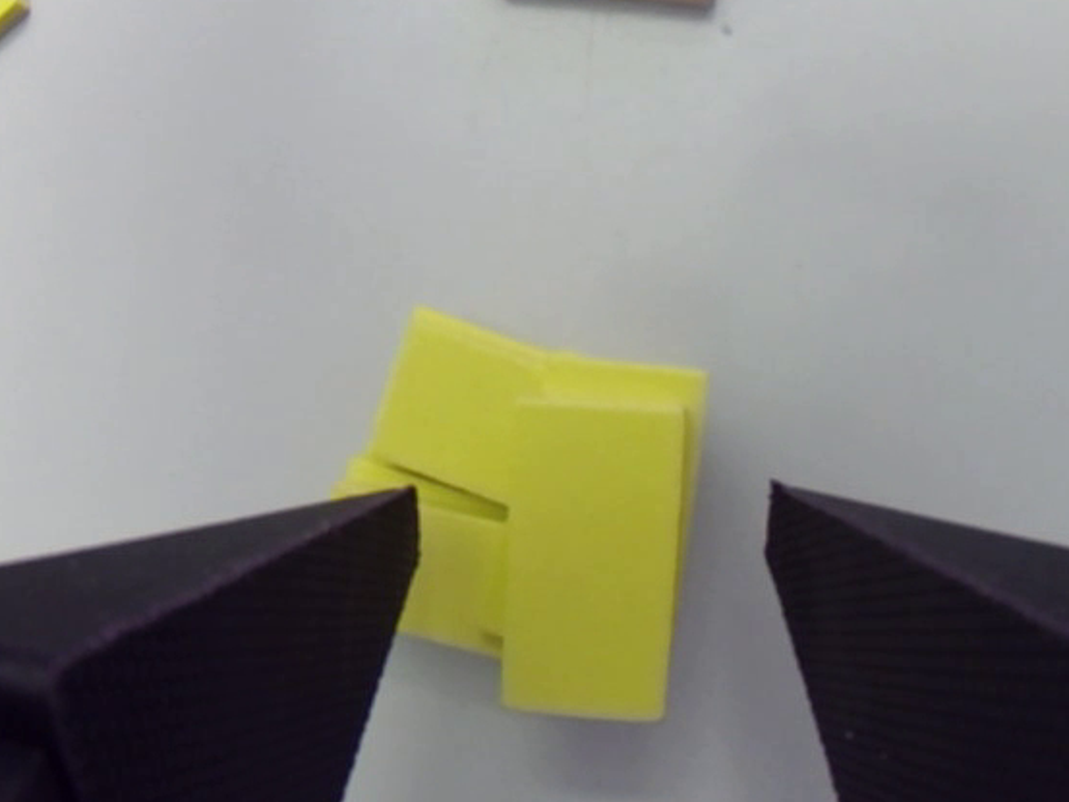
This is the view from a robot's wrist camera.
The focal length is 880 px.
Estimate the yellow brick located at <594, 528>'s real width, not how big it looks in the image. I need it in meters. 0.02 m
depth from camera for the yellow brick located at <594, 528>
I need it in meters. 0.11 m
